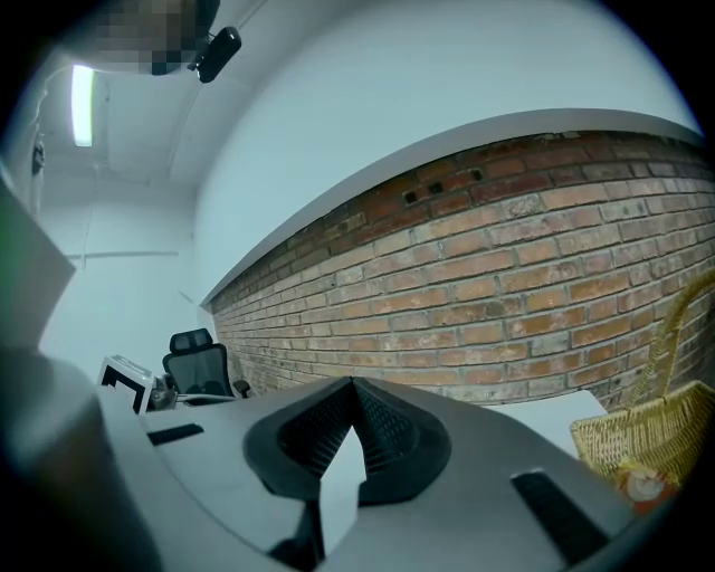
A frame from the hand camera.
Input: The spot at <315, 297>: more than 37in from the lens or not? True or false?
Output: false
Input: Please report how much more distance separates the camera from the spot at <288, 142> than from the spot at <486, 379>. [inches]
Output: Around 5.7in deeper.
Input: Looking at this photo, what's the depth of the spot at <408, 245> in inches?
Output: About 18.1in from the camera.
